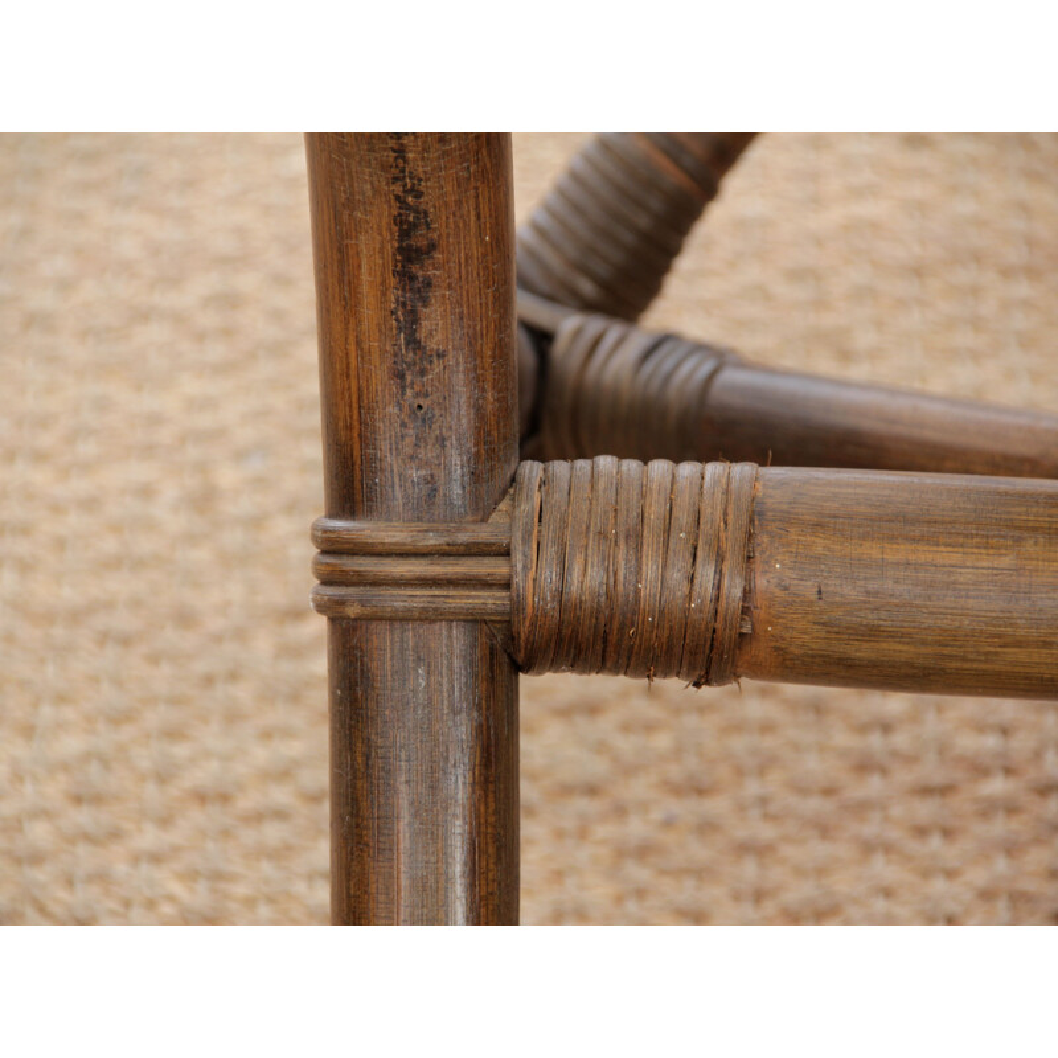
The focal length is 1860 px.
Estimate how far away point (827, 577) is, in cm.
31.3
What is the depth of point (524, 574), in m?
0.32
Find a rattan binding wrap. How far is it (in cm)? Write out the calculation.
Position in the image: (630, 568)
Opposite edges: (513, 575), (746, 560)
Apparent span = √((746 − 513)² + (575 − 560)²) = 233 px
Physical span ≈ 4.0 cm
Depth = focal length × physical span ÷ apparent span = 1860 × 4.0 ÷ 233 = 31.9 cm
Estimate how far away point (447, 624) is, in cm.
32.1
